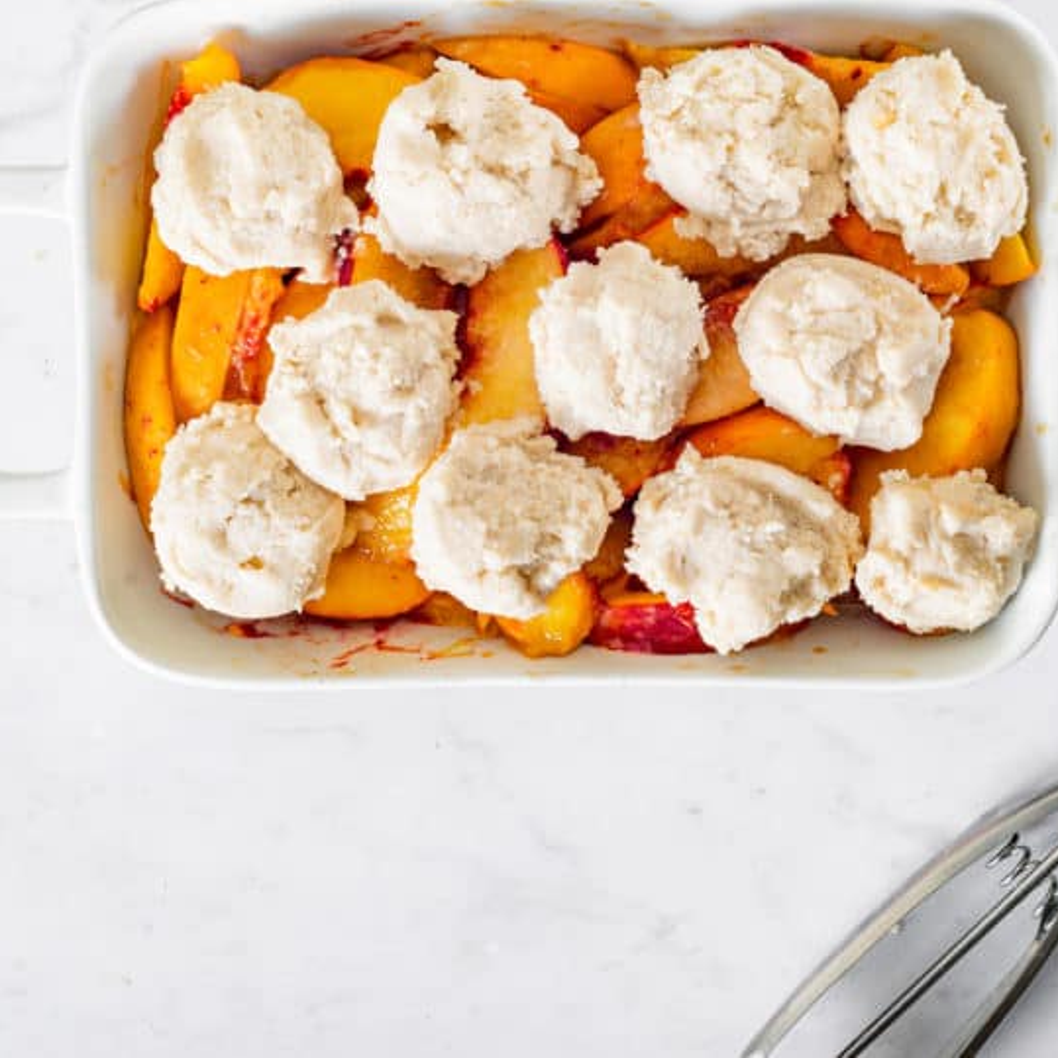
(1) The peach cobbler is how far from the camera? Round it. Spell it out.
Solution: Fifty-seven centimetres.
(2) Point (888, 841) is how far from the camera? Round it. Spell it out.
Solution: Seventy centimetres.
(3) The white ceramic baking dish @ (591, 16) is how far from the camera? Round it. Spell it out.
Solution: Sixty centimetres.
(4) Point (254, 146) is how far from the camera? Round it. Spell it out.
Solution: Fifty-seven centimetres.
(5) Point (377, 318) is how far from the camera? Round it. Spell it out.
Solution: Fifty-seven centimetres.
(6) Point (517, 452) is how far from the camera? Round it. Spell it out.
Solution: Fifty-eight centimetres.
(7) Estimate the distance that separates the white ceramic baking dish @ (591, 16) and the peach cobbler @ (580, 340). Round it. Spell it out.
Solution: Nine centimetres.
